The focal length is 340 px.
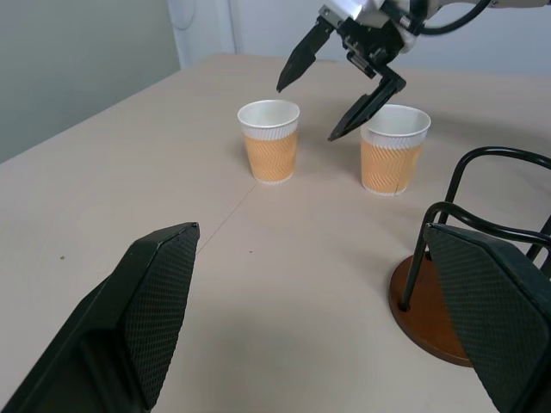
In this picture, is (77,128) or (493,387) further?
(77,128)

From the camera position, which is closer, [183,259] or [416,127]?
[183,259]

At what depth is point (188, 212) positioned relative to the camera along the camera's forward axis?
393 millimetres

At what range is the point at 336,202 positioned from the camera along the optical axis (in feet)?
1.26

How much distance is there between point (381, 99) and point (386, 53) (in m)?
0.04

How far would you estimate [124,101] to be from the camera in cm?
68.2

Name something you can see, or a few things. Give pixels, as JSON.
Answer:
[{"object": "holder", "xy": [429, 320]}]

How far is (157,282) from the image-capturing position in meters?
0.07

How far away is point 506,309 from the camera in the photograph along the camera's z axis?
0.07 m

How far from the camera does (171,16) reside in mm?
918

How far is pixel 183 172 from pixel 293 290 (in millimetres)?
238

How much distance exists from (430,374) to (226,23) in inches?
35.70

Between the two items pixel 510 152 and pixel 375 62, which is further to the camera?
pixel 375 62

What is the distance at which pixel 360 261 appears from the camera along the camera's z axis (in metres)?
0.32

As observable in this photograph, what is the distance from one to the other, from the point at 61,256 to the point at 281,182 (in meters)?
0.26

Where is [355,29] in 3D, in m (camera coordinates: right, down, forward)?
(0.071, -0.158, 0.299)

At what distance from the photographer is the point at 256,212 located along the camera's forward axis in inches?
15.16

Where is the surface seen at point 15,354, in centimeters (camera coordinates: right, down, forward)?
(-21.3, 12.0, 27.6)
